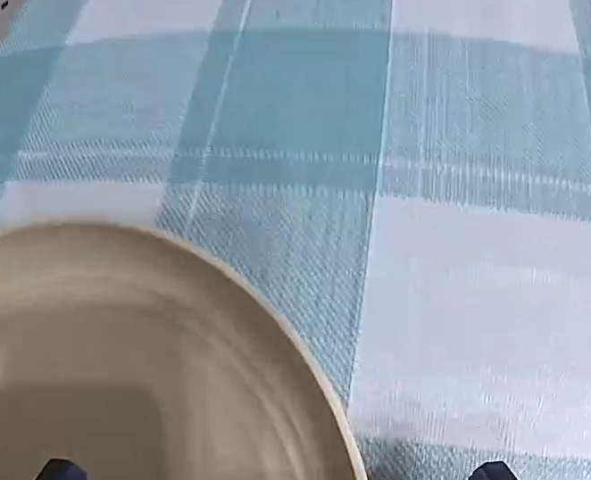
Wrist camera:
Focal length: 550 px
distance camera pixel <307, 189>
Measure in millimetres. Approximately 181 mm.
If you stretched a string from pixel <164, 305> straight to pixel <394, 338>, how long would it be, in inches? Somewhere around 2.7 in.
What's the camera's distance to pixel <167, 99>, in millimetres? Depth: 207 mm.
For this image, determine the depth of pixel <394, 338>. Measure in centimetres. The camera is 15.7 cm from pixel <394, 338>.
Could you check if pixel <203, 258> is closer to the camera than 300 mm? yes
